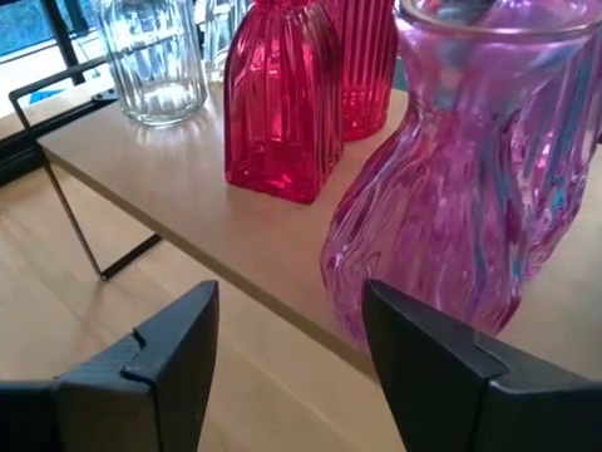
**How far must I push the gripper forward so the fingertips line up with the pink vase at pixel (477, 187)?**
1.0 centimeters

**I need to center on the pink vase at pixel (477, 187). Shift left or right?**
right

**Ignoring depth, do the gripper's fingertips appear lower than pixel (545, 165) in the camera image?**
yes

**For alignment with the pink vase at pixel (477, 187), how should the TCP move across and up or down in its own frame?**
4.8 centimeters to the right, 2.7 centimeters up

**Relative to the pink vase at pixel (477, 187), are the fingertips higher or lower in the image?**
lower

